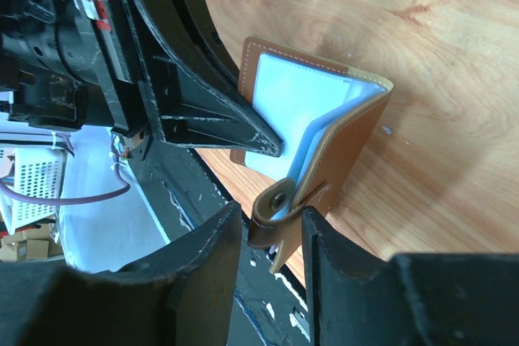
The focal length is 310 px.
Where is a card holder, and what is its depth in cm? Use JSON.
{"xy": [312, 94], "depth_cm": 17.2}
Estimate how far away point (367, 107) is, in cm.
15.0
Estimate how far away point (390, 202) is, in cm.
19.6
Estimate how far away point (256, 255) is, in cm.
28.7
